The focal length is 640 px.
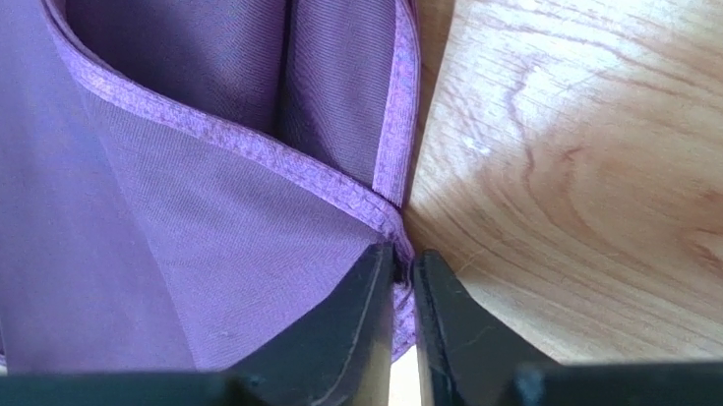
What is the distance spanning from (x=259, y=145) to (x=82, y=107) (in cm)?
8.9

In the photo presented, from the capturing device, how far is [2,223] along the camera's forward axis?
0.264 metres

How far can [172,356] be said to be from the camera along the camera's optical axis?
0.786ft

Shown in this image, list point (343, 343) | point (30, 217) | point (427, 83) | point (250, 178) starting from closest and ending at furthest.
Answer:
point (343, 343)
point (427, 83)
point (250, 178)
point (30, 217)

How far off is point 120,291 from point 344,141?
13.6 centimetres

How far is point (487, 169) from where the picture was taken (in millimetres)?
132

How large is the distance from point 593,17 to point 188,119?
0.093 m

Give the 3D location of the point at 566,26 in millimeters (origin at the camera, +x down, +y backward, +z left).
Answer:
(-32, -111, -37)

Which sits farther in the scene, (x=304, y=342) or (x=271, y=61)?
(x=271, y=61)

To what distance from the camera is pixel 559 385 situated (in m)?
0.034

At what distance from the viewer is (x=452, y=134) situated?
13.4 cm

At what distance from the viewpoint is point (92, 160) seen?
8.50 inches

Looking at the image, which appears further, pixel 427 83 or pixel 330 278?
pixel 330 278

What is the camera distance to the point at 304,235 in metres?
0.159

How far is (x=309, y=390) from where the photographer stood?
0.070 meters

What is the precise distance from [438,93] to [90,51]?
0.087 meters

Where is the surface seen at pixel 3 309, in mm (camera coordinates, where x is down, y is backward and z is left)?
(46, -290, 155)

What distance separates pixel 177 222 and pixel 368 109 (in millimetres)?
68

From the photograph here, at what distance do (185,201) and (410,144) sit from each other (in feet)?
0.216

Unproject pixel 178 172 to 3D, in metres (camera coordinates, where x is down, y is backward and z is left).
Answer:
(-0.008, -0.165, 0.046)

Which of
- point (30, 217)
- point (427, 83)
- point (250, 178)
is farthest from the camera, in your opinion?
point (30, 217)

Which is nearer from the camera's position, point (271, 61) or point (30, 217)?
point (271, 61)

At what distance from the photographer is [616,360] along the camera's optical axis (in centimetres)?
13.3
